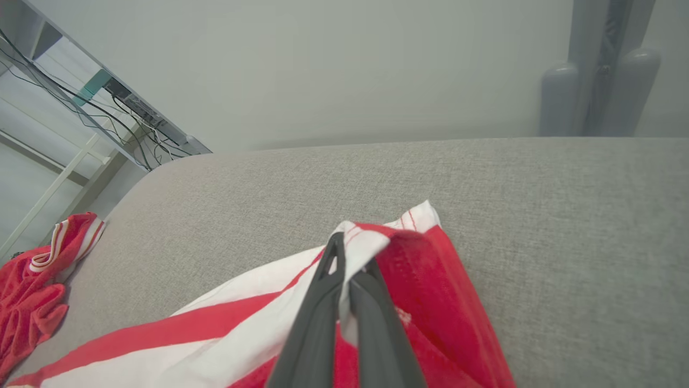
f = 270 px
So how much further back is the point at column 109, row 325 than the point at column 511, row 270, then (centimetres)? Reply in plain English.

About 12.1 centimeters further away.

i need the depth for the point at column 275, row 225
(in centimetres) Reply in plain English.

Its depth is about 21.7 centimeters.

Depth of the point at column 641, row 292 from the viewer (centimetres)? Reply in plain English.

It's roughly 9.8 centimeters from the lens.

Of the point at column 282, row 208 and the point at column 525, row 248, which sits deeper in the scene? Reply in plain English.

My answer is the point at column 282, row 208.

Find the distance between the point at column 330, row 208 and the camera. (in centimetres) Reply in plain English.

The camera is 20.0 centimeters from the point at column 330, row 208.

